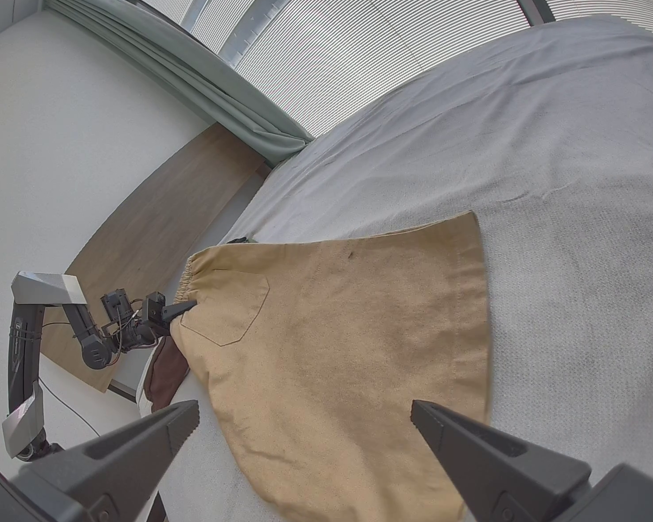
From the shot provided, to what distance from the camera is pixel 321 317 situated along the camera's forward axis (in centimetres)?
23.1

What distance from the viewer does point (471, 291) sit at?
0.151m

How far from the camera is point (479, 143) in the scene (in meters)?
0.251

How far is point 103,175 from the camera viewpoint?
750 mm

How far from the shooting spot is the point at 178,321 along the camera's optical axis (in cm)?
32.1

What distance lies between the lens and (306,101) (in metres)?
1.109

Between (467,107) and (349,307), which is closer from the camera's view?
(349,307)

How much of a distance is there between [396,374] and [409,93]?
835mm

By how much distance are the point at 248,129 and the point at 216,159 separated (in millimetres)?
248

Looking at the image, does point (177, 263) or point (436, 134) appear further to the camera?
point (177, 263)

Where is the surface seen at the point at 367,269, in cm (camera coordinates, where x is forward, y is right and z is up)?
(23.3, 4.1, -0.8)

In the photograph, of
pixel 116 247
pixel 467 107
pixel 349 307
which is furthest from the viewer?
pixel 116 247

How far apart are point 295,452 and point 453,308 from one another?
0.529ft

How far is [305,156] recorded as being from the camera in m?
1.020

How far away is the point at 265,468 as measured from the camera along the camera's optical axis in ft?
0.437

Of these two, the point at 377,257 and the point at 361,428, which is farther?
the point at 377,257

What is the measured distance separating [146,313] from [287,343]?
281 millimetres

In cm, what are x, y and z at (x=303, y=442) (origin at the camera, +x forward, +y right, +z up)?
(14.4, -1.5, -13.8)

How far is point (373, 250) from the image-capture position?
23.9 cm

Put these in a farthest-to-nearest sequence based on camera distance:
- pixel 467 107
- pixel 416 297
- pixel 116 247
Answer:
pixel 116 247 → pixel 467 107 → pixel 416 297

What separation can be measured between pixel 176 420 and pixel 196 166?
1314 mm

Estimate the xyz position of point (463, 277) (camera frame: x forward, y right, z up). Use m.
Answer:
(0.163, 0.105, -0.010)

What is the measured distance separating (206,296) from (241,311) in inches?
3.71
